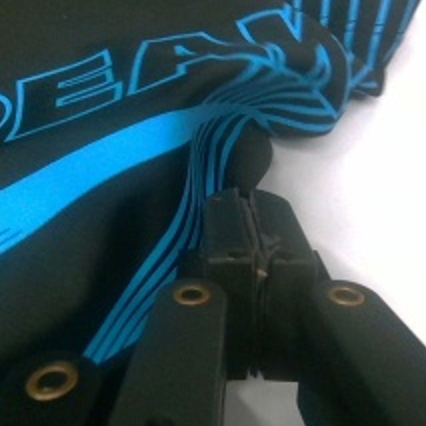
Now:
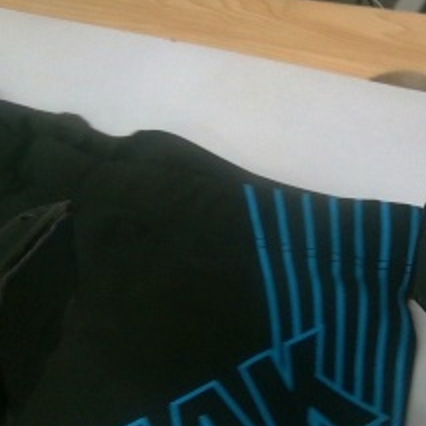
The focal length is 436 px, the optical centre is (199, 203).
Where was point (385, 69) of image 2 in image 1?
out of view
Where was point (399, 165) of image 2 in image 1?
out of view
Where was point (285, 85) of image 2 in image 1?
out of view
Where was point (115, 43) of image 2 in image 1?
out of view
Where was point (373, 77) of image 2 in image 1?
out of view
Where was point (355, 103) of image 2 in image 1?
out of view
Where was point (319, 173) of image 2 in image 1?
out of view
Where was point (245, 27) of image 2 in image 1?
out of view
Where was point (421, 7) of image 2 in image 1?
out of view
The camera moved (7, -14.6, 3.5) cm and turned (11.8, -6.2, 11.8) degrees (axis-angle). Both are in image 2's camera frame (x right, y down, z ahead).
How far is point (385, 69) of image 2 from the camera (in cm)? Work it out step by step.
Match in image 1: out of view, so can't triangulate
Estimated depth: about 27.4 cm
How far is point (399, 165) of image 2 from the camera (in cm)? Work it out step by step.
Match in image 1: out of view, so can't triangulate
Estimated depth: about 20.5 cm
